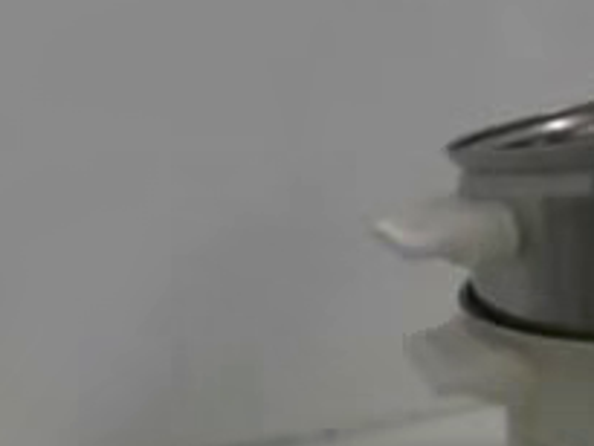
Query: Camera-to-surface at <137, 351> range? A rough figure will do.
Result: About 29 inches
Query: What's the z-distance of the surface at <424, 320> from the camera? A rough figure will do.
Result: About 29 inches
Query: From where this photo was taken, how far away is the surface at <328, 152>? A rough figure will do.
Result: About 28 inches
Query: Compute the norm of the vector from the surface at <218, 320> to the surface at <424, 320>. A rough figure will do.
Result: About 6 inches
